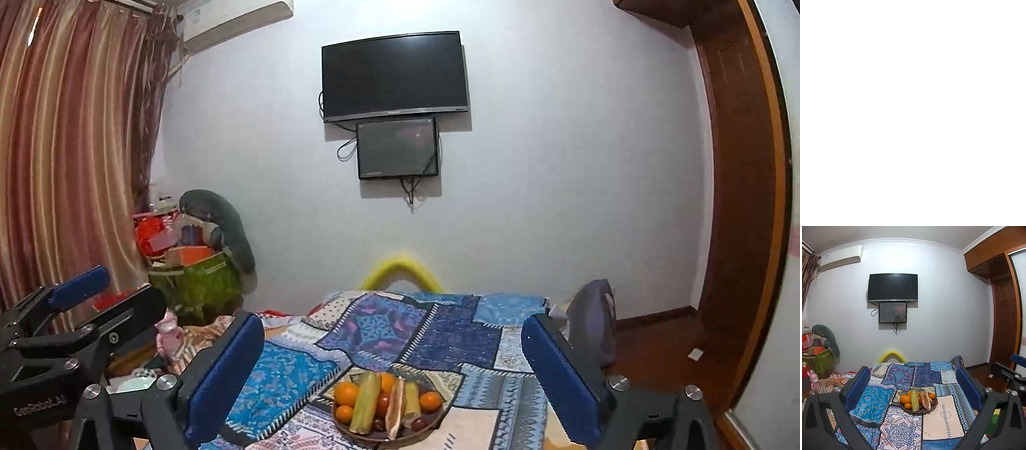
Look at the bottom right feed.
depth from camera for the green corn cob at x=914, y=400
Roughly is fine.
Roughly 43 cm.
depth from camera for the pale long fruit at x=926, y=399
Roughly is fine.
Roughly 43 cm.
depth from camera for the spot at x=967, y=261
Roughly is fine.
Roughly 150 cm.
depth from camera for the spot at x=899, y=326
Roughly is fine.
Roughly 154 cm.
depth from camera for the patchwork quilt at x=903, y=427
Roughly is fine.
Roughly 31 cm.
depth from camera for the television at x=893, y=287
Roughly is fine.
Roughly 137 cm.
